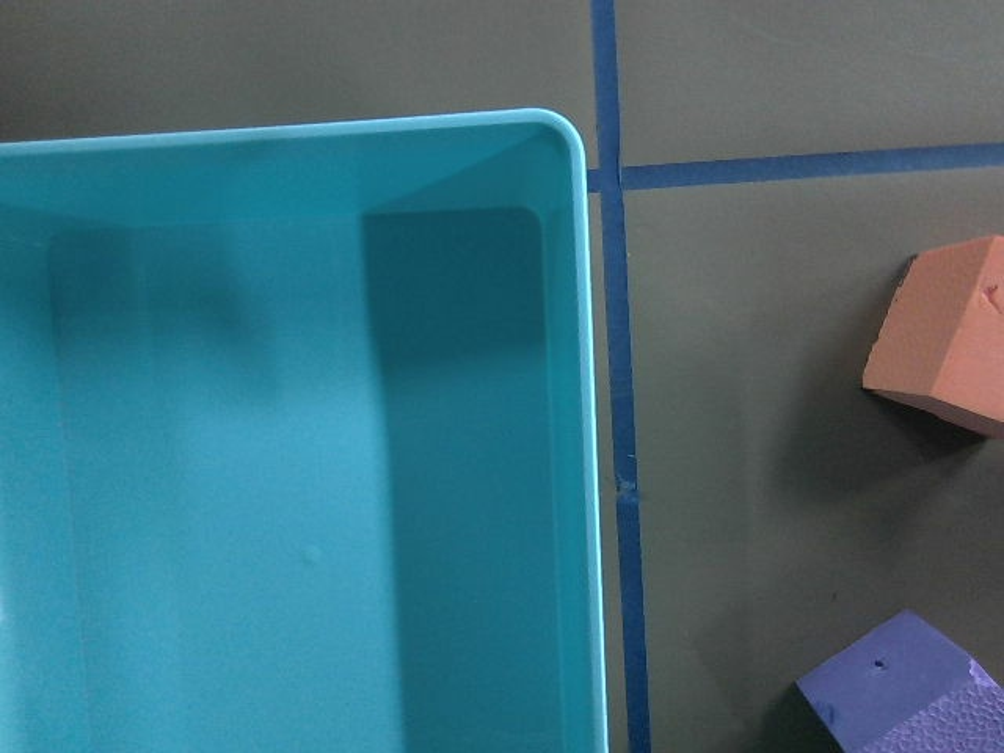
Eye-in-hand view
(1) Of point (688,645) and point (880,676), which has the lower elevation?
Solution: point (688,645)
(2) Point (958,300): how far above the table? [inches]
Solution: 2.0 inches
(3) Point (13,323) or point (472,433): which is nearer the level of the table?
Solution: point (472,433)
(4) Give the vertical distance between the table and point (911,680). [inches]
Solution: 1.6 inches
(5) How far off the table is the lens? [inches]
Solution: 12.8 inches
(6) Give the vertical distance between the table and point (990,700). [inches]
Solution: 2.3 inches
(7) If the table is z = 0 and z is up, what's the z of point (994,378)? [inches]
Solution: 2.3 inches
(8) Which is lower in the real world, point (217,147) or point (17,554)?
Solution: point (17,554)
